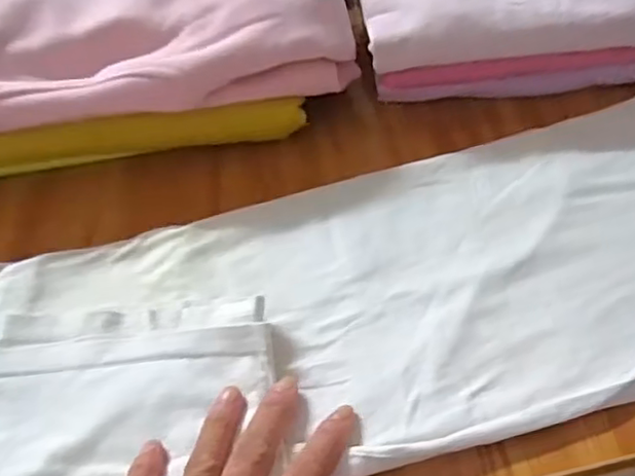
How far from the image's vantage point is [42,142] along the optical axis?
0.492 metres

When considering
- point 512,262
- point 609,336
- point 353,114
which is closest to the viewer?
point 609,336

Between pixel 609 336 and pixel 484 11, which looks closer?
pixel 609 336

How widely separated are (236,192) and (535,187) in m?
0.210

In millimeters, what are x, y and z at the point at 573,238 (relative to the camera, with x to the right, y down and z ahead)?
(167, 0, 391)

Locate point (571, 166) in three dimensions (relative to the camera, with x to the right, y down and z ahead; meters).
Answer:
(0.179, -0.051, 0.424)

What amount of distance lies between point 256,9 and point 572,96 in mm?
242

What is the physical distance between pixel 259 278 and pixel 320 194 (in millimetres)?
75

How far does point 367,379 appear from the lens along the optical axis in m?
0.354

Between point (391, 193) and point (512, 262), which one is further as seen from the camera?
point (391, 193)

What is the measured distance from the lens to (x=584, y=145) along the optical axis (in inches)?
17.08

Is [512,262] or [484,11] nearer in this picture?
[512,262]

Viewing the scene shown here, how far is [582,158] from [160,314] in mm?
295

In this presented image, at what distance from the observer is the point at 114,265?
431mm

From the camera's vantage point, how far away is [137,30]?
0.458m

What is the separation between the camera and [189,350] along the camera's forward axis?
376 mm

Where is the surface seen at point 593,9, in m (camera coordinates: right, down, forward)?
(0.193, -0.160, 0.425)

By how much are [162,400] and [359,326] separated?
0.369 feet

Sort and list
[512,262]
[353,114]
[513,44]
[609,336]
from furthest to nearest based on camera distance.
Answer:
[353,114] > [513,44] > [512,262] > [609,336]

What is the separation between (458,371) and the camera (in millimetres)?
345

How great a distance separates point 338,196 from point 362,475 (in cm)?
19.0

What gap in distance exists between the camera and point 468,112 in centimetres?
48.7

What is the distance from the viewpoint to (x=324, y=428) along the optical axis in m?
0.325
